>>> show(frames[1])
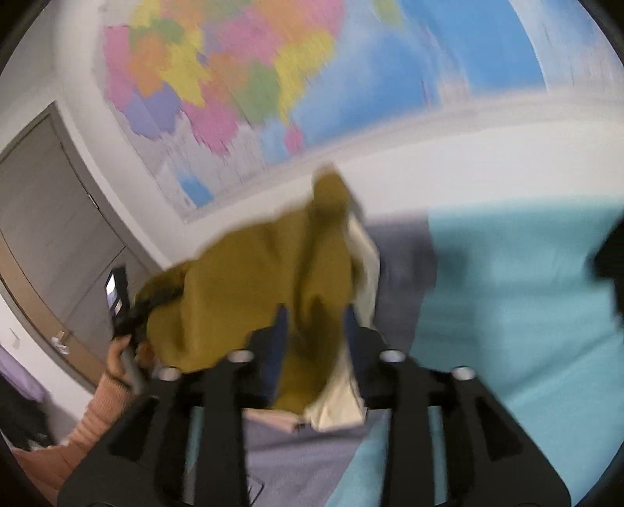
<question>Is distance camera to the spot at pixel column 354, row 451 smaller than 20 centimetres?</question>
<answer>Yep</answer>
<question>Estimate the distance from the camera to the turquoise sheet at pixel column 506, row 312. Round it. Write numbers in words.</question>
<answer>Fourteen centimetres</answer>
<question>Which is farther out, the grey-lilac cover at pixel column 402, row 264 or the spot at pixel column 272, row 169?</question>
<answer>The spot at pixel column 272, row 169</answer>
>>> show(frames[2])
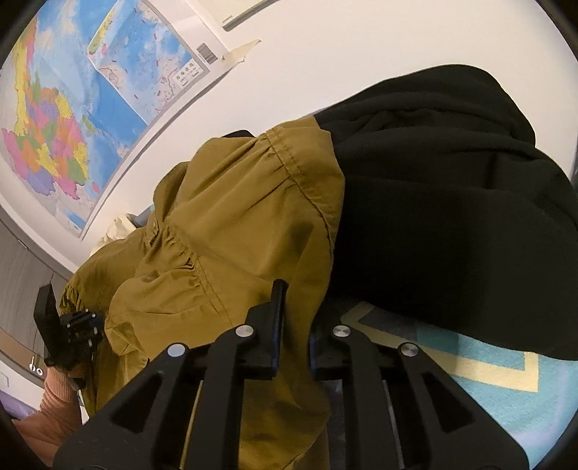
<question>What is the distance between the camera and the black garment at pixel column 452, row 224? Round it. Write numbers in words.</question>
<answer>Nine centimetres</answer>
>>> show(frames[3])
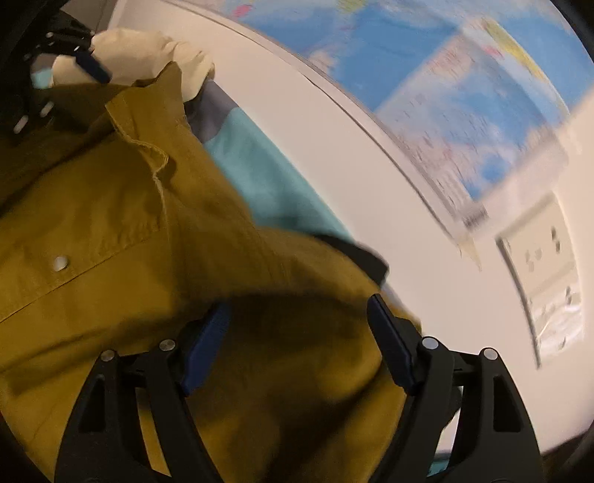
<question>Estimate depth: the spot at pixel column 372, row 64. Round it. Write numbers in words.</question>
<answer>Twenty-three centimetres</answer>
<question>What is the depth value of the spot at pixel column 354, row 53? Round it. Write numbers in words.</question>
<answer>Twenty-three centimetres</answer>
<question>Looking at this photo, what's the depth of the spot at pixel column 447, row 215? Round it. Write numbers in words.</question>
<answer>Twenty-six centimetres</answer>
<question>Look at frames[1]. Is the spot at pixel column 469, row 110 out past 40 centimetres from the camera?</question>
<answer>Nope</answer>
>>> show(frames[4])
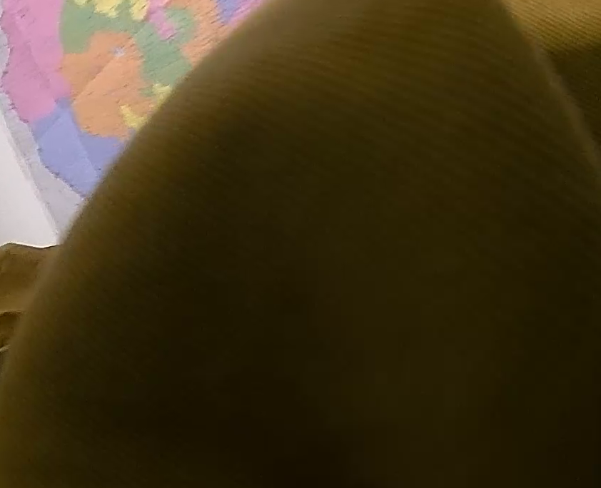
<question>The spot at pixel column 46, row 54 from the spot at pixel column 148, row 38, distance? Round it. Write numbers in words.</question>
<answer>Nineteen centimetres</answer>
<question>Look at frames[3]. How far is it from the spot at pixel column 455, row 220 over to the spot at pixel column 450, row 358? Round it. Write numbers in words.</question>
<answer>Twenty-six centimetres</answer>
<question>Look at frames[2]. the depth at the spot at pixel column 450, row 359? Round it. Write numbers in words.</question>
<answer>Eight centimetres</answer>
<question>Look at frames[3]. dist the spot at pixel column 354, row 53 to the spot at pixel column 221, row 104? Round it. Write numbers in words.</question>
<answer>Twenty-two centimetres</answer>
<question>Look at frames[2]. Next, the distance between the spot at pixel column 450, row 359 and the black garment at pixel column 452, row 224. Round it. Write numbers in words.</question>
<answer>Seven centimetres</answer>
